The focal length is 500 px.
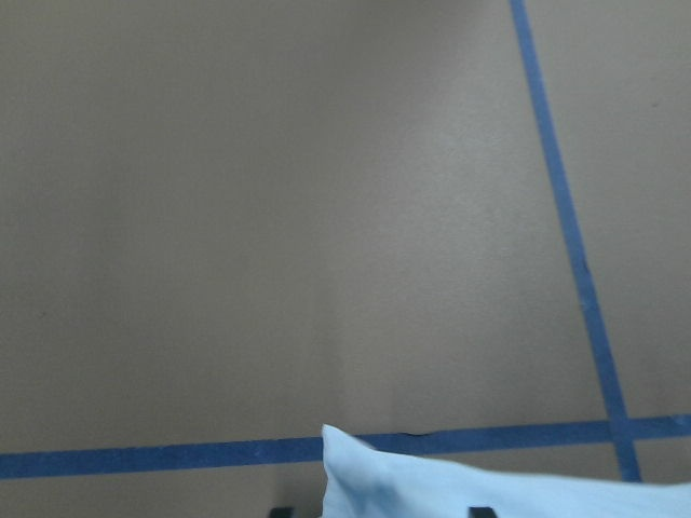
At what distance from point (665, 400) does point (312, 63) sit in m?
0.261

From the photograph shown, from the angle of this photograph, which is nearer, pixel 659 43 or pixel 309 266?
pixel 309 266

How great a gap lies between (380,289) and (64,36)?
23.7cm

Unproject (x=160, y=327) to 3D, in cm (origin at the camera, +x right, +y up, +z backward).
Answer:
(-8.7, -3.1, -23.4)

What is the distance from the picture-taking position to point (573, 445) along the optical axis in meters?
0.229

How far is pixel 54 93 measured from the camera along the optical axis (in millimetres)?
276

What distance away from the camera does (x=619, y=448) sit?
23.0cm

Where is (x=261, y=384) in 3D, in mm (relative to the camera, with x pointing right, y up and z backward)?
(-38, -56, -228)

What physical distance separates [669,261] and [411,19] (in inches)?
8.19

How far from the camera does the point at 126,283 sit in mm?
241

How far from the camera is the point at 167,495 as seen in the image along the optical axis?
209 mm

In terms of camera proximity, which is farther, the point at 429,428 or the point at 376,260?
the point at 376,260

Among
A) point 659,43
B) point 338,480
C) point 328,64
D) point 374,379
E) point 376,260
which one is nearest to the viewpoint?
point 338,480

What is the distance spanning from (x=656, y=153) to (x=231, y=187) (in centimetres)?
24.7

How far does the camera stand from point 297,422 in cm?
22.4

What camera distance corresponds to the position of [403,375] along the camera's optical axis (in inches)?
9.26

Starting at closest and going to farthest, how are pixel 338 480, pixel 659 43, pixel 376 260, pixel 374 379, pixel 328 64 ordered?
pixel 338 480 → pixel 374 379 → pixel 376 260 → pixel 328 64 → pixel 659 43

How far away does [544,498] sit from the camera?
213 millimetres

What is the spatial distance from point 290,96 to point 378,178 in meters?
0.071

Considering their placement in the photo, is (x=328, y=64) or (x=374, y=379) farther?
(x=328, y=64)

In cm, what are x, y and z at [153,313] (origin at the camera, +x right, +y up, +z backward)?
(-9.0, -2.4, -23.7)

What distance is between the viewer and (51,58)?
28.5cm

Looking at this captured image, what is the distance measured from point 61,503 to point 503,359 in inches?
7.98
